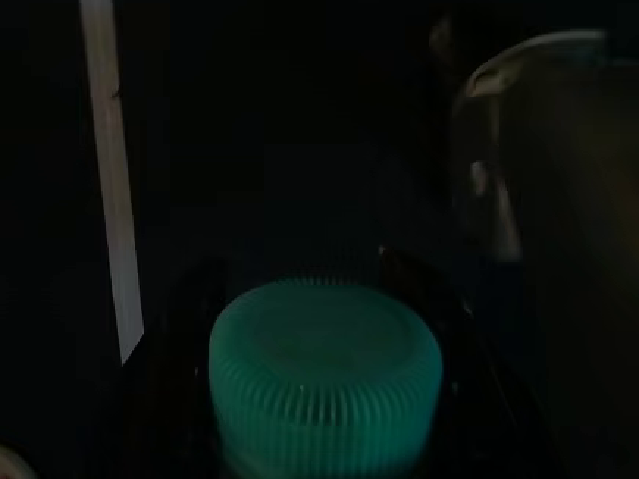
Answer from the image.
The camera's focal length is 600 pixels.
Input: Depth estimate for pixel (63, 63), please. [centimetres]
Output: Roughly 53.2 centimetres from the viewpoint.
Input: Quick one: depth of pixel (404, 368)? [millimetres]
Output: About 68 millimetres from the camera.
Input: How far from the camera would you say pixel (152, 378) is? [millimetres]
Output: Roughly 69 millimetres.
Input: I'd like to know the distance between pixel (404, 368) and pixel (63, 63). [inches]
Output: Roughly 21.8 inches in a straight line.
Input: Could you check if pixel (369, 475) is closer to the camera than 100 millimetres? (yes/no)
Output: yes
